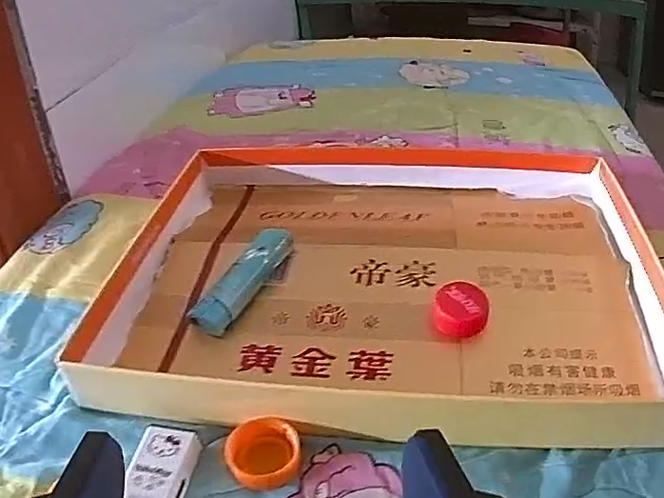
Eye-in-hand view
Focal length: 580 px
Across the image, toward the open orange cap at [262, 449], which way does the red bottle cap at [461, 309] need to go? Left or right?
left
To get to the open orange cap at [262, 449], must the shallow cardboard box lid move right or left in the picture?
left
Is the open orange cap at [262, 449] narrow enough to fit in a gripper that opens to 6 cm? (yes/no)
yes
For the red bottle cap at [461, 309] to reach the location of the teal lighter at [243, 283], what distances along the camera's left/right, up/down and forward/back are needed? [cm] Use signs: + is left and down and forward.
[+11.1, -1.4, +3.8]
